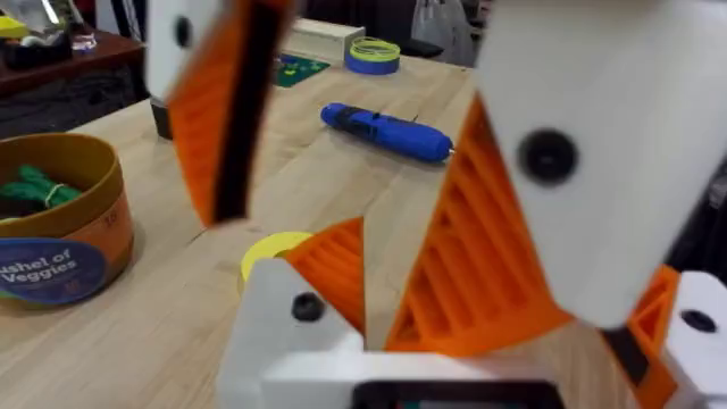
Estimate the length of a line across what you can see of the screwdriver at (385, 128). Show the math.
True size ≈ 4.7 cm
Endpoints: (380, 148), (390, 115)
Size in the image = √((390 − 380)² + (148 − 115)²) = 34 px
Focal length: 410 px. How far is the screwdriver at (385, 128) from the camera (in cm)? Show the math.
Distance from the camera = focal length × true size ÷ size in the image = 410 × 4.7 ÷ 34 = 56.7 cm
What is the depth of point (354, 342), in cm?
9.9
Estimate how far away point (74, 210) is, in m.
0.303
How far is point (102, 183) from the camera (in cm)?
32.1
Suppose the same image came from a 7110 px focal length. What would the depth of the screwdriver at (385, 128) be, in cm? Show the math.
Distance from the camera = focal length × true size ÷ size in the image = 7110 × 4.7 ÷ 34 = 982.9 cm
